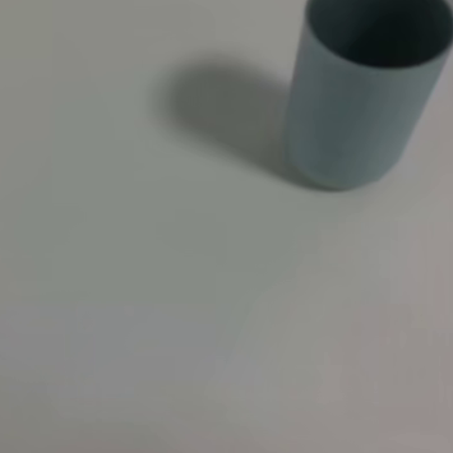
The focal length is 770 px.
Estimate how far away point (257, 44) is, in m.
0.486
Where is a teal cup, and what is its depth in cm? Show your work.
Location: (379, 32)
Opposite edges: (294, 67), (430, 92)
Span in pixels = √((430 − 294)² + (92 − 67)²) = 138 px
Real span ≈ 6.3 cm
Depth = focal length × real span / span in pixels = 770 × 6.3 / 138 = 35.2 cm
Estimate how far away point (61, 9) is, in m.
0.509
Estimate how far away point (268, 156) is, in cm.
43.5
